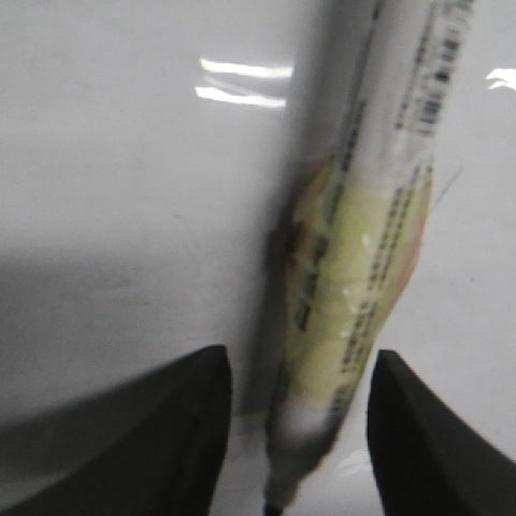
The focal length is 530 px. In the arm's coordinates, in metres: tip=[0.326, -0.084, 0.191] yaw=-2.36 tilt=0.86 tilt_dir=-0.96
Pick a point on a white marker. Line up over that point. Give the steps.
White marker: pixel (360, 290)
Where the gripper would land: (299, 387)
Error right in the image ≈ 0.003 m
Error up in the image ≈ 0.008 m
Image right, in the arm's axes = (cos(yaw), sin(yaw)) = (cos(-2.36), sin(-2.36)) = (-0.710, -0.704)
Image up, in the arm's axes = (-sin(yaw), cos(yaw)) = (0.704, -0.710)
Move = error right × image right + error up × image up = 0.003 × (-0.710, -0.704) + 0.008 × (0.704, -0.710) = (0.004, -0.008) m
Goal = tip + move = (0.326, -0.084) + (0.004, -0.008) = (0.330, -0.092) m
Distance to move = √(0.004² + (-0.008)²) = 0.009 m
Already lined up (within 0.02 m)? 0.009 < 0.02, so yes
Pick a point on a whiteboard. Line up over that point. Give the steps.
Whiteboard: pixel (86, 161)
Where the gripper would land: (299, 387)
Error right in the image ≈ -0.046 m
Error up in the image ≈ 0.030 m
Image right, in the arm's axes = (cos(yaw), sin(yaw)) = (cos(-2.36), sin(-2.36)) = (-0.710, -0.704)
Image up, in the arm's axes = (-sin(yaw), cos(yaw)) = (0.704, -0.710)
Move = error right × image right + error up × image up = -0.046 × (-0.710, -0.704) + 0.030 × (0.704, -0.710) = (0.054, 0.011) m
Goal = tip + move = (0.326, -0.084) + (0.054, 0.011) = (0.380, -0.073) m
Distance to move = √(0.054² + 0.011²) = 0.055 m
Already lined up (within 0.02 m)? 0.055 ≥ 0.02, so no
